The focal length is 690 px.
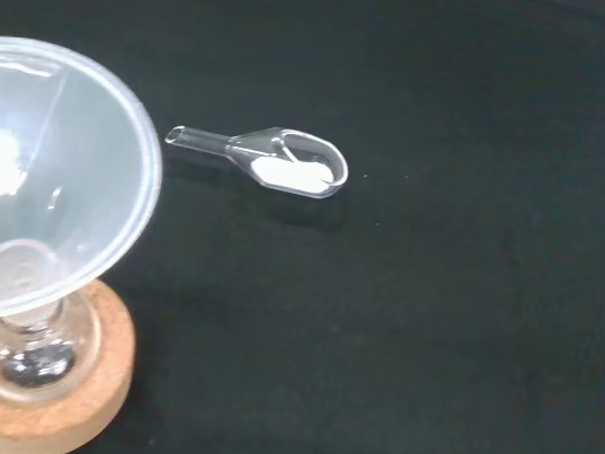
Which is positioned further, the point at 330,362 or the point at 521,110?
the point at 521,110

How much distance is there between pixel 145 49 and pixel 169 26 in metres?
0.029

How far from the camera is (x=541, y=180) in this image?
1.530 feet

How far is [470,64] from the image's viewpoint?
52.0 centimetres

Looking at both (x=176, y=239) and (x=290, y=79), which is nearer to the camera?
(x=176, y=239)

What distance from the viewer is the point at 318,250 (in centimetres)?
38.3

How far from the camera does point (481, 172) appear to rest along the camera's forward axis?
455mm

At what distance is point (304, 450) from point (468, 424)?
0.087 metres

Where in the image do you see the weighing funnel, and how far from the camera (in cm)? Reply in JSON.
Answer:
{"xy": [283, 167], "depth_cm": 40.8}

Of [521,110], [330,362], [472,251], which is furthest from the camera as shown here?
[521,110]

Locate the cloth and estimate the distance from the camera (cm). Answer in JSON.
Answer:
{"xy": [483, 358], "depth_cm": 37.2}

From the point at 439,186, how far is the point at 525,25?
213 millimetres

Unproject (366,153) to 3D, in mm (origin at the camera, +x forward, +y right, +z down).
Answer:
(438, 41, -47)

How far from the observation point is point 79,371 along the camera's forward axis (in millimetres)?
268

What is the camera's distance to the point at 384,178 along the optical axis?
42.9 centimetres

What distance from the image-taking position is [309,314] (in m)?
0.358

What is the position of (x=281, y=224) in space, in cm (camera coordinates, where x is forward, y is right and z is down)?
(38.8, -1.2, -0.1)

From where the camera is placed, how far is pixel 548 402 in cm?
36.9

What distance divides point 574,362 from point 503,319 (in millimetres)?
44
